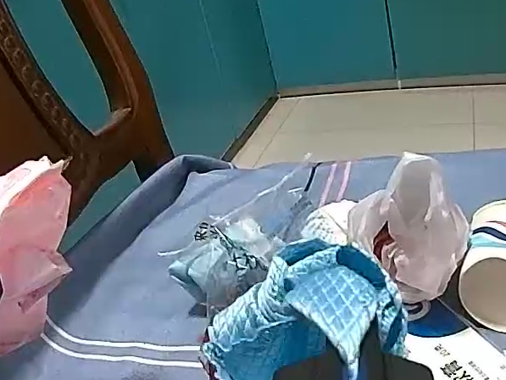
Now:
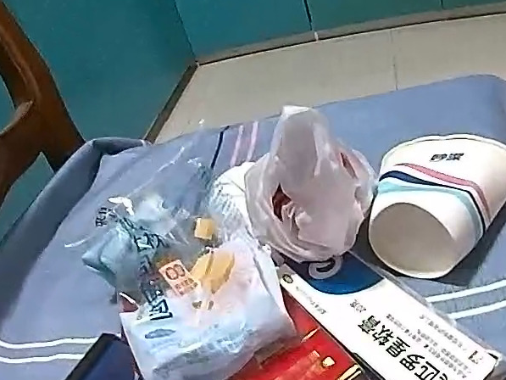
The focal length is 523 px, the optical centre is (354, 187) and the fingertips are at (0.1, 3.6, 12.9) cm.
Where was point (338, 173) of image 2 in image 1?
[446, 222]
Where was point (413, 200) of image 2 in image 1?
out of view
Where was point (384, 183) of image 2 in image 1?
[477, 237]
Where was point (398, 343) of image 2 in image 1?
out of view
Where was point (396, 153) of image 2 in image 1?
[489, 209]
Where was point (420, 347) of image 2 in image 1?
out of view
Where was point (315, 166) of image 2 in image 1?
[426, 212]
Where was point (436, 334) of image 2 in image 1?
out of view
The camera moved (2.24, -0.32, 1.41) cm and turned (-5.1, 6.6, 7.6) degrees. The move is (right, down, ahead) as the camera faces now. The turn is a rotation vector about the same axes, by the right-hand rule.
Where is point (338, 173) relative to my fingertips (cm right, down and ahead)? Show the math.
In image 1: (446, 222)
Lens distortion: small
Without the rotation = (446, 222) rotated by (5.1, -6.6, -7.6) degrees = (386, 167)
Disparity in x = 386 - 338 = 48 px
Pixels from centre = 386 - 354 = 32 px
Depth = (focal length × move right - pixels from centre × move ahead) / disparity = (523 × 2.24 - 32 × 1.41) / 48 = (1171.52 - 45.12) / 48 = 1126.4 / 48 = 23.5 cm
Right of the camera = (x - centre x) × depth / focal length = (338 - 354) × 23.5 / 523 = -0.7 cm
Down from the camera = (y - centre y) × depth / focal length = (173 - 187) × 23.5 / 523 = -0.6 cm
Offset = (right, down, depth) - fingertips = (-0.7, -0.6, 23.5) - (0.1, 3.6, 12.9) = (-0.8, -4.2, 10.6) cm
Would closing now pinch that exact spot? no
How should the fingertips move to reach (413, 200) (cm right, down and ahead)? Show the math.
In image 1: out of view, so can't triangulate
Depth ≈ 26.1 cm
Right of the camera = (x - centre x) × depth / focal length = (413 - 354) × 26.1 / 523 = 2.9 cm
Down from the camera = (y - centre y) × depth / focal length = (200 - 187) × 26.1 / 523 = 0.6 cm
Offset = (right, down, depth) - fingertips = (2.9, 0.6, 26.1) - (0.1, 3.6, 12.9) = (2.8, -3.0, 13.2) cm
Would closing now pinch that exact spot? no
